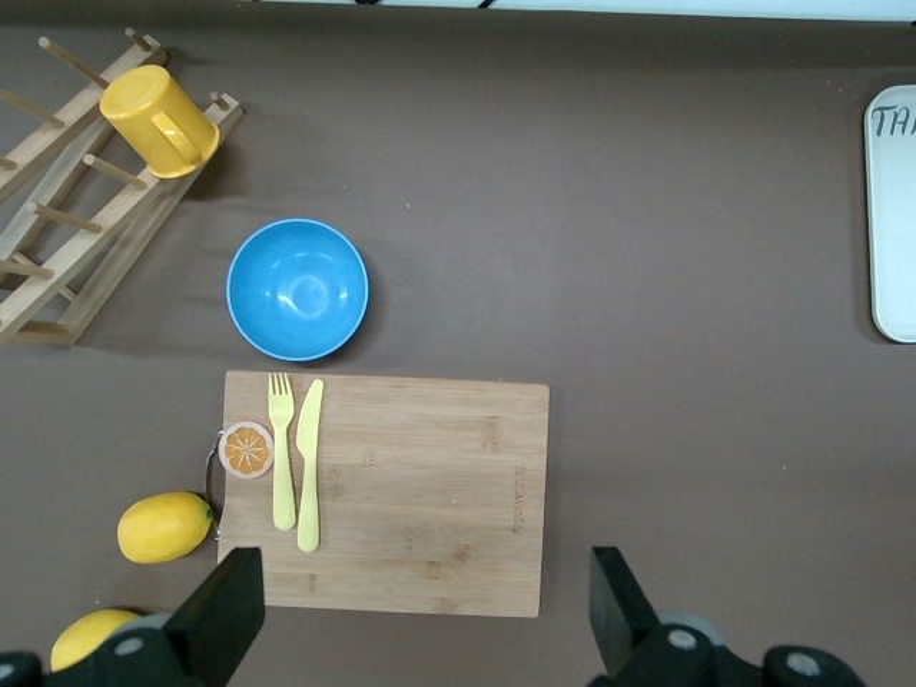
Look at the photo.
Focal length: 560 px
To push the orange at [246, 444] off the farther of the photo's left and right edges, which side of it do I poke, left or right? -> left
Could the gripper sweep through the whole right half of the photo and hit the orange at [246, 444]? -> no
